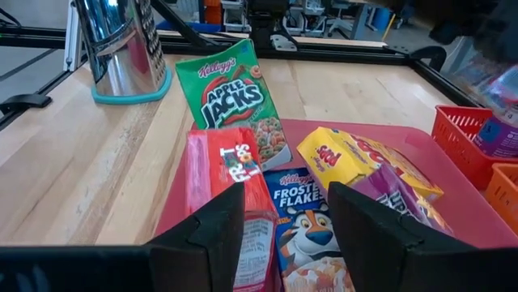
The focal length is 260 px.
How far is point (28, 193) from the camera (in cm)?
26.4
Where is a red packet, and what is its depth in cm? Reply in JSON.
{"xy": [222, 149], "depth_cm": 14.9}
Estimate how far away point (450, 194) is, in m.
0.233
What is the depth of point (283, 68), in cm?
56.6
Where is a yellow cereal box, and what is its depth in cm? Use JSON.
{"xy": [342, 155], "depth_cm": 21.2}
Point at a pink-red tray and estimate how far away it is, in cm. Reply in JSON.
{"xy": [481, 229], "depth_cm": 20.1}
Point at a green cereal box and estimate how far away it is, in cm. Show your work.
Location: (222, 80)
Endpoints: (197, 125), (270, 99)
Apparent size = √((270 − 197)² + (125 − 99)²) = 77 px
Actual size ≈ 7.0 cm
Depth = focal length × actual size ÷ apparent size = 260 × 7.0 ÷ 77 = 23.6 cm
